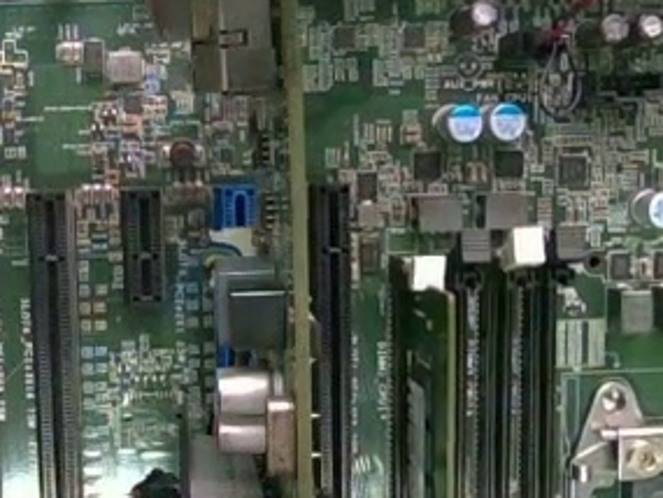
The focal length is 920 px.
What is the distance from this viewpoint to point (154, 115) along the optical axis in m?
0.20

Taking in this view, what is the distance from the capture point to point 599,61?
216 millimetres

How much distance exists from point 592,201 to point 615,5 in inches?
1.73

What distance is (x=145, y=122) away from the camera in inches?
7.86

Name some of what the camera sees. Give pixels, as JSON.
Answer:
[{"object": "gpu", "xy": [280, 361]}]

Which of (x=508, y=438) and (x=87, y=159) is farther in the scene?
(x=508, y=438)

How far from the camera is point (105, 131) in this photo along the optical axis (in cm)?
19.8

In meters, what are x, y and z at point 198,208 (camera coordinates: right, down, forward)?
(-0.030, -0.009, 0.204)

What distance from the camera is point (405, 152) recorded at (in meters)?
0.21

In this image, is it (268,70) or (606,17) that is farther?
(606,17)

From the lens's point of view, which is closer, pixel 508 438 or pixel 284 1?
pixel 284 1

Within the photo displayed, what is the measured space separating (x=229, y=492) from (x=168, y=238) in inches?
3.50

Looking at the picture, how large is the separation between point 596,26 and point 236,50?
110 mm

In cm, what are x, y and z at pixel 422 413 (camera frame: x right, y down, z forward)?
(2.0, 3.7, 21.5)

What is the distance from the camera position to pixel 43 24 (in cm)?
19.3

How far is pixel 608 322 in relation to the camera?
22.4 centimetres

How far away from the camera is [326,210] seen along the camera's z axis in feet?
0.66

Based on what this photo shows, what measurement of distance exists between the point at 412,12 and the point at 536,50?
0.096ft
